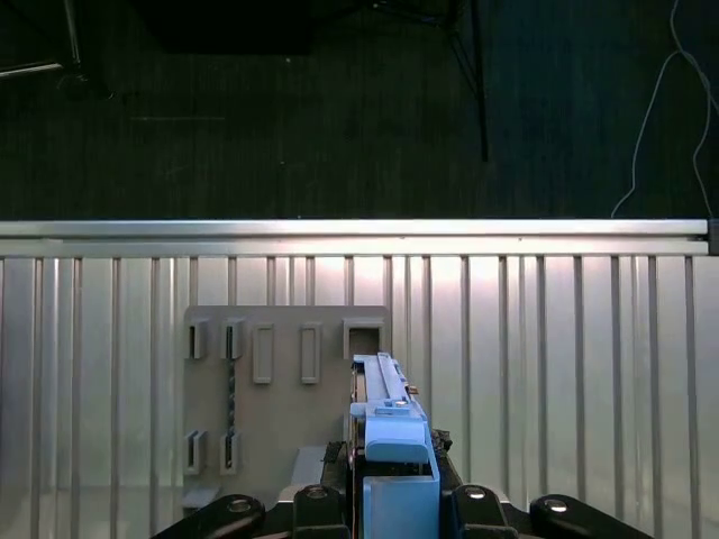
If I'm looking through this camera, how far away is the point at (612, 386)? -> Approximately 18.2 inches.
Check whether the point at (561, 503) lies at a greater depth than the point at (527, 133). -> No.
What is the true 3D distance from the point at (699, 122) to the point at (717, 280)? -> Roughly 46.0 inches.
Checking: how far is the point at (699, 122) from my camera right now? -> Roughly 52.1 inches.
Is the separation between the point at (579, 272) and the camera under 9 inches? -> No.
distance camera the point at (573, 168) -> 51.1 inches from the camera.
